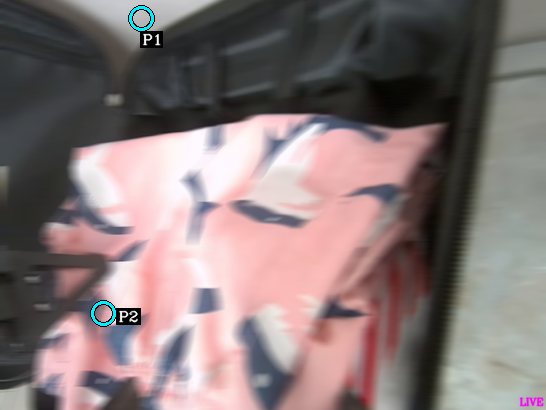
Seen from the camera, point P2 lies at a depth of 234 mm.
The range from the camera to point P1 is 300 mm.
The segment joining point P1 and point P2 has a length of 279 mm.
